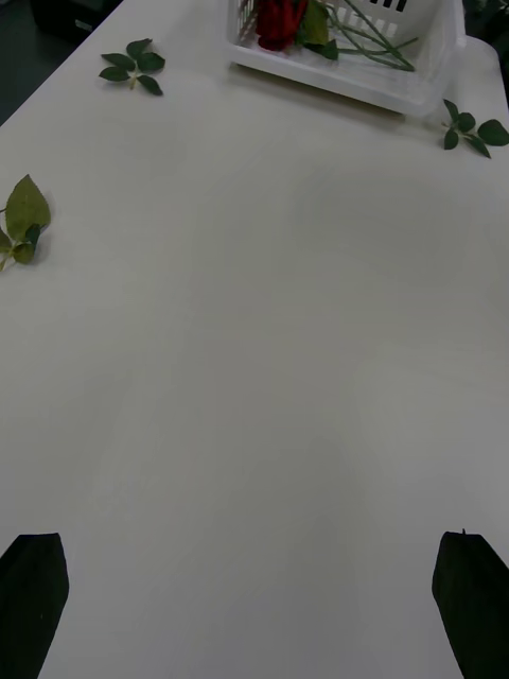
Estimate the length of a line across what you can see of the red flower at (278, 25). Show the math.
True size ≈ 6.9 cm
Edge pixels: (257, 25), (298, 25)
Size in pixels = 298 - 257 = 41 px
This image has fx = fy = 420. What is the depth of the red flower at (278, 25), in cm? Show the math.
Distance = focal length * true size / size in pixels = 420 * 6.9 / 41 = 70.7 cm
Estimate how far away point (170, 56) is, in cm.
66.0
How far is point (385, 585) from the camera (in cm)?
33.0
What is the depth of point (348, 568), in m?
0.332
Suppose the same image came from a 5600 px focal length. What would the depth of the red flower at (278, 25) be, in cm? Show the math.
Distance = focal length * true size / size in pixels = 5600 * 6.9 / 41 = 942.4 cm
